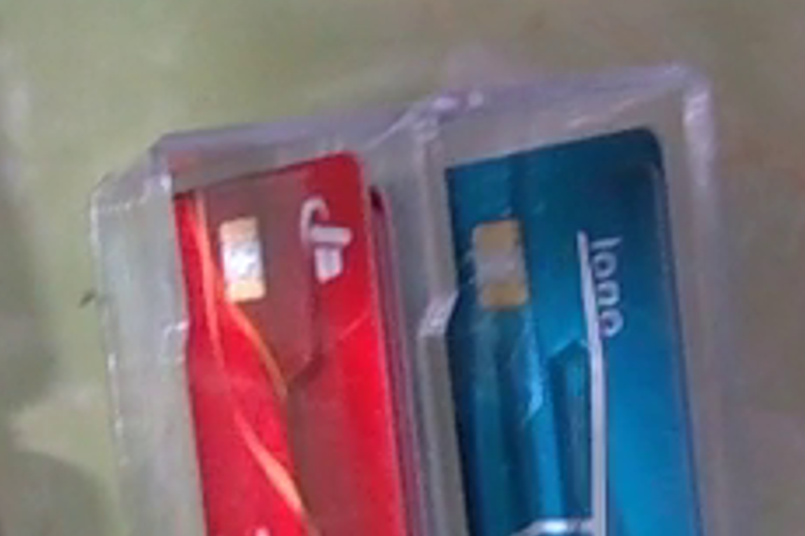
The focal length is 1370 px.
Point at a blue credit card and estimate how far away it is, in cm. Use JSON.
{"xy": [547, 208], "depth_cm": 16.4}
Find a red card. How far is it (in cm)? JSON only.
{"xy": [299, 446], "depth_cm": 17.8}
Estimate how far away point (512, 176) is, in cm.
16.5
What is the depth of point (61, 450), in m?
0.211
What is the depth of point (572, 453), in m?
0.166
